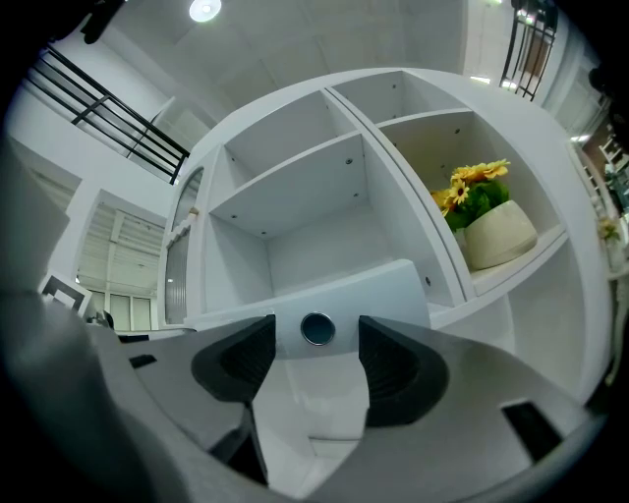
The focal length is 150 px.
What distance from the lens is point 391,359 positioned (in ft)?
0.176

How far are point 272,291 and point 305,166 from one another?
1.284 ft

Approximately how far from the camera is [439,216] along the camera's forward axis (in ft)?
0.509

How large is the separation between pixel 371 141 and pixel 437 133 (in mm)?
197

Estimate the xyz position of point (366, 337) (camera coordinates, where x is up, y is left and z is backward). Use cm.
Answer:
(-5.6, -3.0, -8.0)

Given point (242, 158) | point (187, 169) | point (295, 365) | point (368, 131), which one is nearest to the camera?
point (368, 131)

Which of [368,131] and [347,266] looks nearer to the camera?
[368,131]

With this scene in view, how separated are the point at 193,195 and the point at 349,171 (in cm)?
49.7

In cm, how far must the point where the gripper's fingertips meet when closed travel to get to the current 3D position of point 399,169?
23.2

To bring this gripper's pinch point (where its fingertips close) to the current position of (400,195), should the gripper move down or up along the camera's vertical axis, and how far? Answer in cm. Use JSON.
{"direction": "up", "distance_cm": 12.8}

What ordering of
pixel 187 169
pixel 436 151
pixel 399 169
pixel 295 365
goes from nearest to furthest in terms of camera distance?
pixel 399 169 → pixel 436 151 → pixel 295 365 → pixel 187 169

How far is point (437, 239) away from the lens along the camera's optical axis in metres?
0.150

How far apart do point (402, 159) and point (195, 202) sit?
536mm

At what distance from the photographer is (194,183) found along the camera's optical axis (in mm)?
429

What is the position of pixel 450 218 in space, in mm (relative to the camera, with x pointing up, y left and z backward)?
(48, -232, -205)

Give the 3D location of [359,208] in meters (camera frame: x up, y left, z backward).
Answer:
(0.119, -0.133, -0.454)

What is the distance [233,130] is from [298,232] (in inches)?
57.45

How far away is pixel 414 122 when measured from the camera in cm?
21.2

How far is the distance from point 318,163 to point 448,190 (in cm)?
24.6

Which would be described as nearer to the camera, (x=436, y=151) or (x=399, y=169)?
(x=399, y=169)

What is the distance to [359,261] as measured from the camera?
0.412m

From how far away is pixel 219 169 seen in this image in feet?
1.332

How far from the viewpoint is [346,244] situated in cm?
43.9

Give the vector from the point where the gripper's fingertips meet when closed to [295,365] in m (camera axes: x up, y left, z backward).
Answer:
(-0.319, 0.061, -0.279)

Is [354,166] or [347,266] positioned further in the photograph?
[347,266]

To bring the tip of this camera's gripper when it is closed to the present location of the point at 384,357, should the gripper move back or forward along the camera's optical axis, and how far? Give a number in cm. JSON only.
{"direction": "back", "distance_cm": 4.7}

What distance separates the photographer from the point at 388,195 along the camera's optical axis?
0.248 meters
